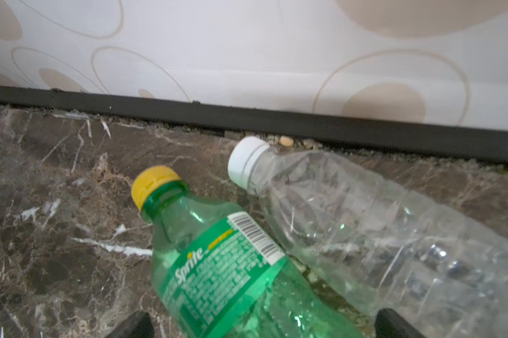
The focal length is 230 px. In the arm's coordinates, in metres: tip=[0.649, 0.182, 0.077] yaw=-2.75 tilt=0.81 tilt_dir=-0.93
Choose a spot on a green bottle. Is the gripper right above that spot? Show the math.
Green bottle: pixel (236, 289)
Spot straight below the gripper: (260, 322)
Offset right in the image ≈ -0.009 m
Offset up in the image ≈ 0.011 m
Image right, in the arm's axes = (cos(yaw), sin(yaw)) = (cos(-2.75), sin(-2.75)) = (-0.924, -0.382)
Image up, in the arm's axes = (-sin(yaw), cos(yaw)) = (0.382, -0.924)
Move = offset right × image right + offset up × image up = -0.009 × (-0.924, -0.382) + 0.011 × (0.382, -0.924) = (0.013, -0.007) m
Target = tip + move = (0.649, 0.182) + (0.013, -0.007) = (0.662, 0.175) m
Distance to move = √(0.013² + (-0.007)²) = 0.015 m
Lined up (within 0.02 m)? 0.015 < 0.02, so yes
